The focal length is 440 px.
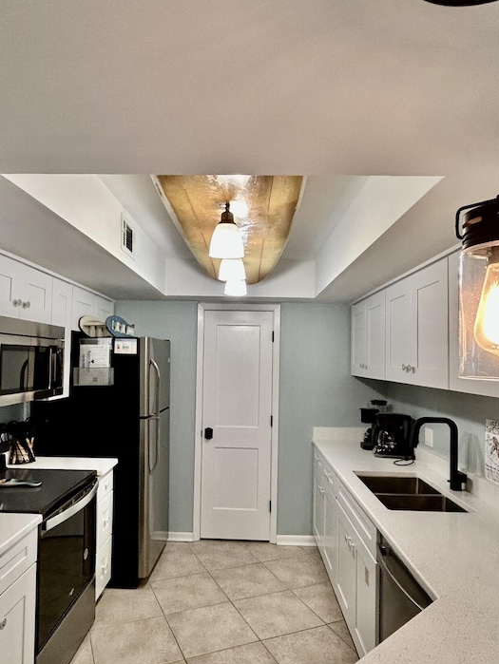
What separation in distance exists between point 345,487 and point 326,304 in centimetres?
192

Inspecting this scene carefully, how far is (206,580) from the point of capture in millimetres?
3174

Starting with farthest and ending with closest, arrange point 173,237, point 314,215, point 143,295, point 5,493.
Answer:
1. point 143,295
2. point 173,237
3. point 314,215
4. point 5,493

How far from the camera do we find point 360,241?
2220 mm

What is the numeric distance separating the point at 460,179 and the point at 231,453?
322 centimetres

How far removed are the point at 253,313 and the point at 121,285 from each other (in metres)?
1.36

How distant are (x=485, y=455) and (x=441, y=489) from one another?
34 centimetres

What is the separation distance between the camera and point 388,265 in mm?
2438

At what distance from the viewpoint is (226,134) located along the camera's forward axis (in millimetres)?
1070

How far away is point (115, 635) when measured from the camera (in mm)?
2474

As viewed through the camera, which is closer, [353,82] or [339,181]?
[353,82]

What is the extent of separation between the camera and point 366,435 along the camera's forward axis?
143 inches

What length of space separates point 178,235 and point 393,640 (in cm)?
259

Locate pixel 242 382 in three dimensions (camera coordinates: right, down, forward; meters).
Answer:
(-0.07, 0.47, 4.04)

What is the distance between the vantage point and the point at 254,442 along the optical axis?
4008 mm

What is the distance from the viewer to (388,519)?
1917 millimetres

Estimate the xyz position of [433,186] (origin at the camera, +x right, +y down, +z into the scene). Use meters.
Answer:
(0.55, -0.43, 1.37)

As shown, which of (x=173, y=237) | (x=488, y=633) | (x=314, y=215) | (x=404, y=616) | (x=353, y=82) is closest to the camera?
(x=353, y=82)

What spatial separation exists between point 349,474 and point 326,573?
116 centimetres

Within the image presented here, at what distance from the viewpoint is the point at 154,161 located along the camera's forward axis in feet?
4.01

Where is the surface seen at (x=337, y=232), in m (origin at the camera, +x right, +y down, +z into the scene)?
(0.55, -0.62, 2.82)

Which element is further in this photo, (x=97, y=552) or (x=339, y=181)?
(x=97, y=552)

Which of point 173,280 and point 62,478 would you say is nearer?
point 62,478
